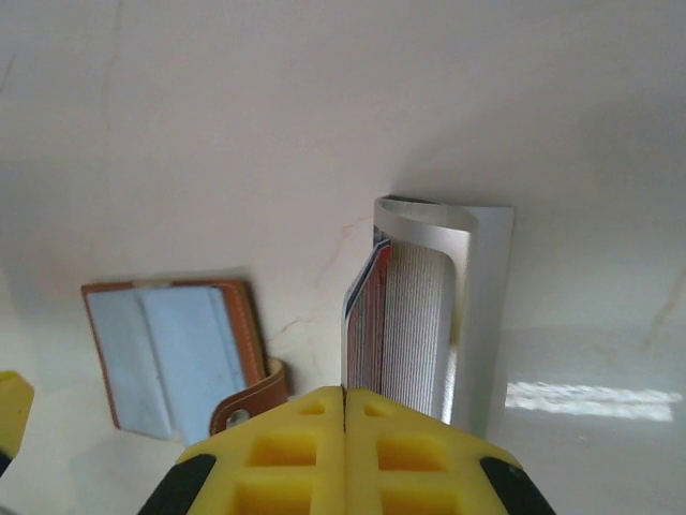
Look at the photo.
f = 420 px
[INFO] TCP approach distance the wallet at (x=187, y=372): 11.0 cm
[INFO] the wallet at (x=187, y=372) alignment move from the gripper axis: left by 8.8 cm; down by 9.0 cm
